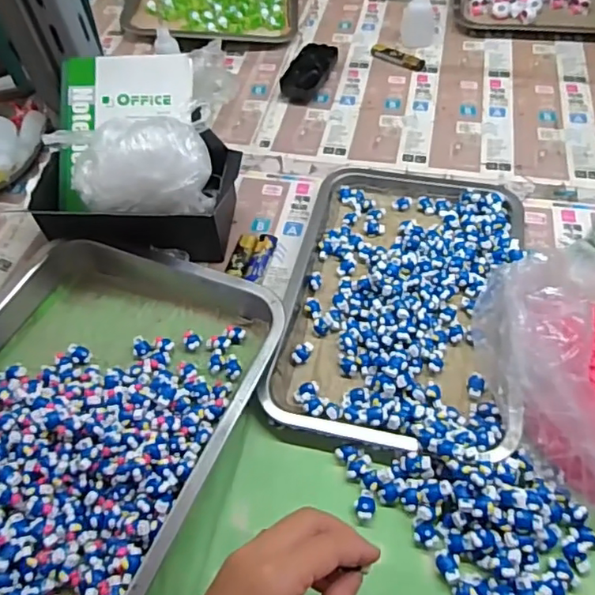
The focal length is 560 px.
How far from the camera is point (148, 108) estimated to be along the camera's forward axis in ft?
1.874

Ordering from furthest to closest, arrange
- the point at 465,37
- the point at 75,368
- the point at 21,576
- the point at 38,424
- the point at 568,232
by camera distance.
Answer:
the point at 465,37, the point at 568,232, the point at 75,368, the point at 38,424, the point at 21,576

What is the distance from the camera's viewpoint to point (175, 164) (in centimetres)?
48.6

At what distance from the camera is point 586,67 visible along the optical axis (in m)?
0.732

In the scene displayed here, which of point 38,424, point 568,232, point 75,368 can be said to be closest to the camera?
point 38,424

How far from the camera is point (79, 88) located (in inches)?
22.83

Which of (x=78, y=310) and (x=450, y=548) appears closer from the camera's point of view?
(x=450, y=548)

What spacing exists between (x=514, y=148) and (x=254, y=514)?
498mm

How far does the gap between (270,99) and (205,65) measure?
0.107m

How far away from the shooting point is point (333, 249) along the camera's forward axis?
56.6cm

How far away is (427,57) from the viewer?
777 millimetres

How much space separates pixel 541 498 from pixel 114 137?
44.1cm

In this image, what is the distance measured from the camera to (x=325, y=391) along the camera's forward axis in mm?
479

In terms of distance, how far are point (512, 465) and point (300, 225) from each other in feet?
1.043

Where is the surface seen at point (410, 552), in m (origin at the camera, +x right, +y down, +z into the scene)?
(0.079, 0.178, 0.401)

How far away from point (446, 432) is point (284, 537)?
0.164 meters

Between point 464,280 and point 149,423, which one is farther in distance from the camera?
point 464,280

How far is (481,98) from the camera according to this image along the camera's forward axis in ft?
2.339

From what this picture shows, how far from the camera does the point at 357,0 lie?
0.893 metres

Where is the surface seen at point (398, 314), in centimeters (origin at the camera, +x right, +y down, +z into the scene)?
(8.9, 1.4, 49.1)

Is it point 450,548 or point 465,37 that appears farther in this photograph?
point 465,37

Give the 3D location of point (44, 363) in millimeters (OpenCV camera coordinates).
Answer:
(-231, 59, 513)

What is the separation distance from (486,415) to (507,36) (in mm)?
610
